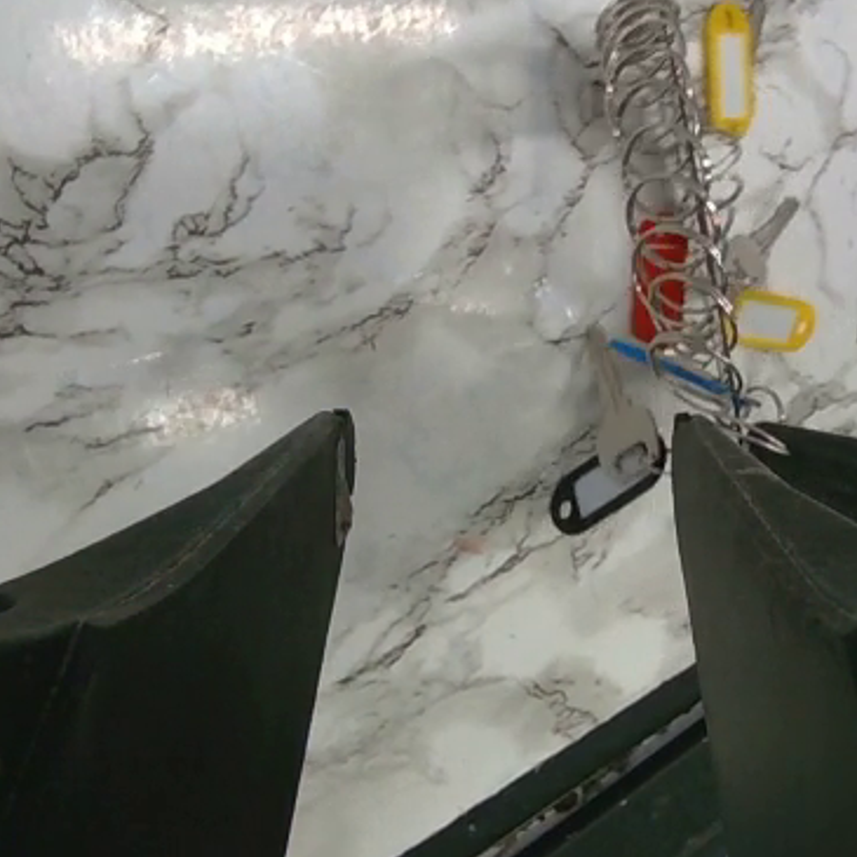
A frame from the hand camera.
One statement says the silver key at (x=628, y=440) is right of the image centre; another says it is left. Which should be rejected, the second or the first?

the second

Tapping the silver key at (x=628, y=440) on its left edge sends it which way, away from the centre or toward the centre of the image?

away from the centre

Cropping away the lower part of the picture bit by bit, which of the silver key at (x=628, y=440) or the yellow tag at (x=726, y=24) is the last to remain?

the yellow tag

